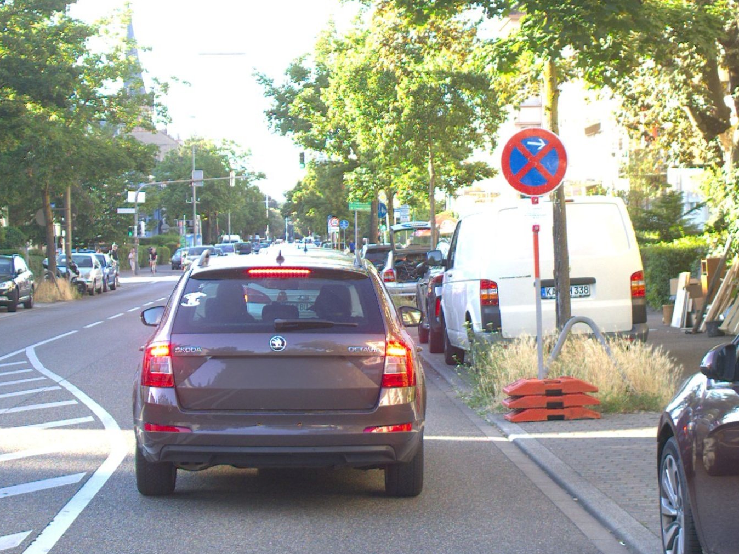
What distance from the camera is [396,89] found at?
35.7 metres

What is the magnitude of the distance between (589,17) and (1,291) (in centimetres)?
3292

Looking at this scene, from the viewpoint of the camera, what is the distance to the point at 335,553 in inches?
369

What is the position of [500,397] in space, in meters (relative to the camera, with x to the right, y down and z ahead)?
(1.24, 1.14, 17.81)

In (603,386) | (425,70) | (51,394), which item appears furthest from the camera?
(425,70)

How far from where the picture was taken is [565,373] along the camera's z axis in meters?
16.8

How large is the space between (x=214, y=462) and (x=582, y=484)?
287 cm

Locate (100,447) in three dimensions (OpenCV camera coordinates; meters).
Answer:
(-2.04, 1.29, 14.25)

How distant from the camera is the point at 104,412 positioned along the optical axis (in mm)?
17255

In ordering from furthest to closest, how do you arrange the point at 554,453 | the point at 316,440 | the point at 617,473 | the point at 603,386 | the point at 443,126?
the point at 443,126, the point at 603,386, the point at 554,453, the point at 617,473, the point at 316,440

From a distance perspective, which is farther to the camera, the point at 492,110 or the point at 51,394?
the point at 492,110

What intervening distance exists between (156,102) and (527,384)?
42.1m

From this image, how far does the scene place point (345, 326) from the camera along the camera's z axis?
10264mm

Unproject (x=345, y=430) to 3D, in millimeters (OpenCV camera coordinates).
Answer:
(-129, 829, 10212)

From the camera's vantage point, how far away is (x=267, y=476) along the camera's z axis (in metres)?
10.4

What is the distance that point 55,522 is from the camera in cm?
1034

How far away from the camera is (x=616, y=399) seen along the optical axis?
54.7 ft

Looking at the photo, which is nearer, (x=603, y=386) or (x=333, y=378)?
(x=333, y=378)

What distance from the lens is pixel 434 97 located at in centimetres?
3670

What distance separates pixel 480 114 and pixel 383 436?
26634 millimetres

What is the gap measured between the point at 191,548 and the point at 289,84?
5954 centimetres

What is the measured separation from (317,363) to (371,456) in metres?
0.59
